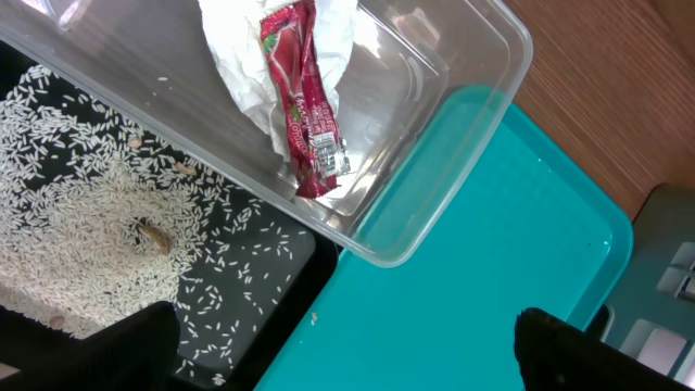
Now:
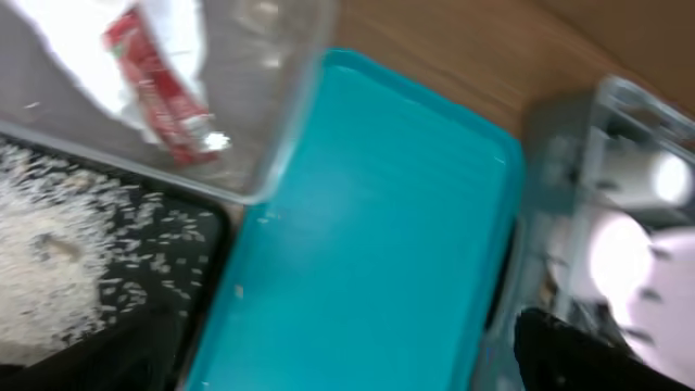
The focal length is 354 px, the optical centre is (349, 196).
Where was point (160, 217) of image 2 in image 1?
[256, 226]
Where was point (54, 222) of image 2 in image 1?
[154, 207]
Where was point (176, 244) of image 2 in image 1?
[264, 257]
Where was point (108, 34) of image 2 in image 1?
[263, 21]
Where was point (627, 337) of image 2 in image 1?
out of view
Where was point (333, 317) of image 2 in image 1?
[395, 365]
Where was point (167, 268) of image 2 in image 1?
[249, 279]
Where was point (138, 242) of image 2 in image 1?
[228, 247]
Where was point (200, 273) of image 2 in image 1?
[279, 291]
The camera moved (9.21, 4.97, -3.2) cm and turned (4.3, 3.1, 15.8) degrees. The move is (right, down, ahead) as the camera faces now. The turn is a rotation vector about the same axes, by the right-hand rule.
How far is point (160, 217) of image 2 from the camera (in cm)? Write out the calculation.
Match in image 1: (256, 226)
Lens distortion: small
Corrected for the turn = (256, 226) rotated by (-4.3, -3.1, -15.8) degrees = (250, 281)
Parallax in x = 250 - 160 = 90 px
Pixels from centre = 250 - 349 = -99 px
Depth = (focal length × move right - pixels from centre × move ahead) / parallax = (354 × 9.21 - (-99) × (-3.2)) / 90 = (3260.34 - 316.8) / 90 = 2943.54 / 90 = 32.7 cm
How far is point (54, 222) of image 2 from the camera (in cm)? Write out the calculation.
Match in image 1: (154, 207)
Lens distortion: small
Corrected for the turn = (154, 207) rotated by (-4.3, -3.1, -15.8) degrees = (141, 292)
Parallax in x = 141 - 54 = 87 px
Pixels from centre = 141 - 349 = -208 px
Depth = (focal length × move right - pixels from centre × move ahead) / parallax = (354 × 9.21 - (-208) × (-3.2)) / 87 = (3260.34 - 665.6) / 87 = 2594.74 / 87 = 29.8 cm
